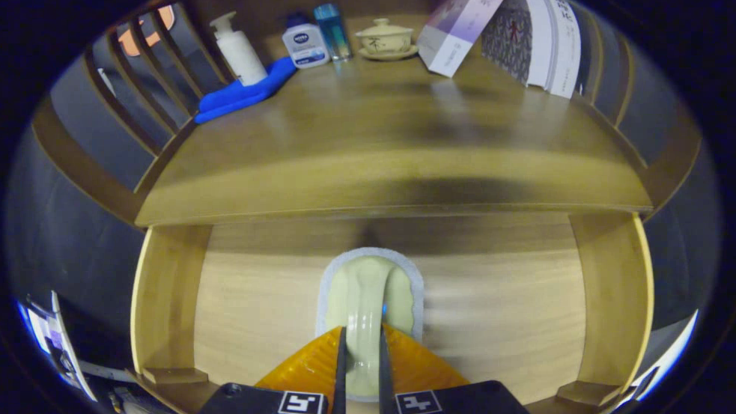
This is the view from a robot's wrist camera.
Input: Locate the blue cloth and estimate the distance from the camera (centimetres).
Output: (243, 94), 27.0 cm
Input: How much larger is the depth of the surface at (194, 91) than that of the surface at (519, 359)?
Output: ~11.0 cm.
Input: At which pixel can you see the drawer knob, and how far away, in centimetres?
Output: Not in the image.
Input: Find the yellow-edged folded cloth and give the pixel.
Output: Not visible.
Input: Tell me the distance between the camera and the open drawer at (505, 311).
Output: ~19.9 cm.
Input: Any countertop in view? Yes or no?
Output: Yes.
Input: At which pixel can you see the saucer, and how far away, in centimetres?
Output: (388, 57), 28.6 cm
